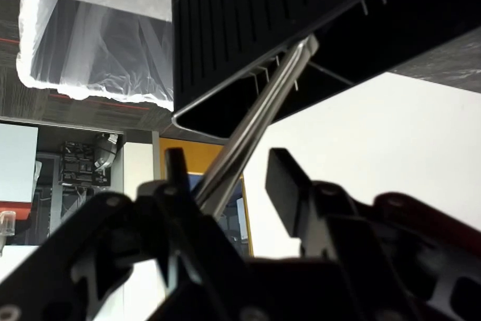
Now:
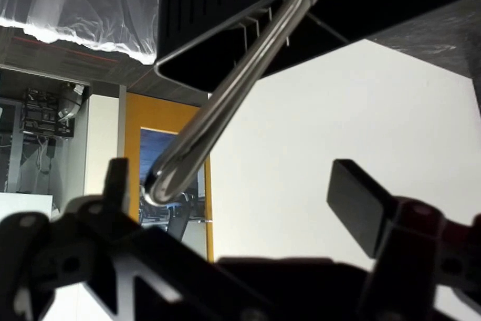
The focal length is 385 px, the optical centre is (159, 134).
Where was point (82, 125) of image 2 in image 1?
[118, 173]
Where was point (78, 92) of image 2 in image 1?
[112, 141]
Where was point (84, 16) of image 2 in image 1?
[112, 71]
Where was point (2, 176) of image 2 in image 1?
[44, 229]
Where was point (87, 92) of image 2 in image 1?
[121, 141]
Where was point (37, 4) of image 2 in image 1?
[68, 65]
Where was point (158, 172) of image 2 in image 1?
moved
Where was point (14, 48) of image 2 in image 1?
[50, 104]
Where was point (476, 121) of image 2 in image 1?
out of view
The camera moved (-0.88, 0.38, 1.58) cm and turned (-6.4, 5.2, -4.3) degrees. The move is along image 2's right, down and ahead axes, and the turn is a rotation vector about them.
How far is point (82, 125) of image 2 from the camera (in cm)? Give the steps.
Match in image 1: (118, 173)
Lens distortion: small
Corrected for the turn = (118, 173) rotated by (6.4, -5.2, 4.3) degrees = (81, 126)
Parallax in x = 81 − 82 = -1 px, too small to triangulate
Estimated depth ≈ 273.9 cm
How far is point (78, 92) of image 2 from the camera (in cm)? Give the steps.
Match in image 1: (112, 141)
Lens distortion: small
Corrected for the turn = (112, 141) rotated by (6.4, -5.2, 4.3) degrees = (77, 93)
Parallax in x = 77 − 78 = -1 px, too small to triangulate
Estimated depth ≈ 276.1 cm
